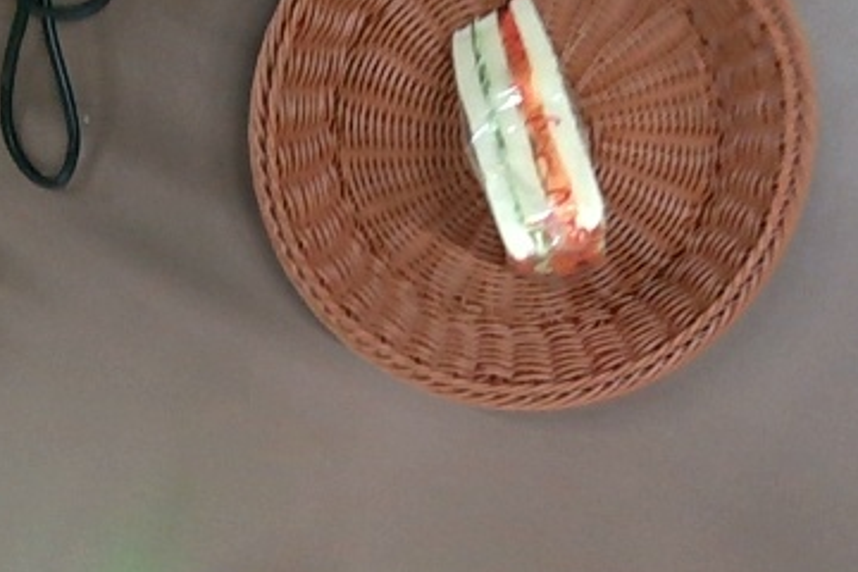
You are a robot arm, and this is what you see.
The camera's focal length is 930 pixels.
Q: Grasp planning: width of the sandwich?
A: ~2.1 inches
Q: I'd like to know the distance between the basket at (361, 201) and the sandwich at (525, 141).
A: ~5.1 inches
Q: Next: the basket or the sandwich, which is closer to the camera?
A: the sandwich
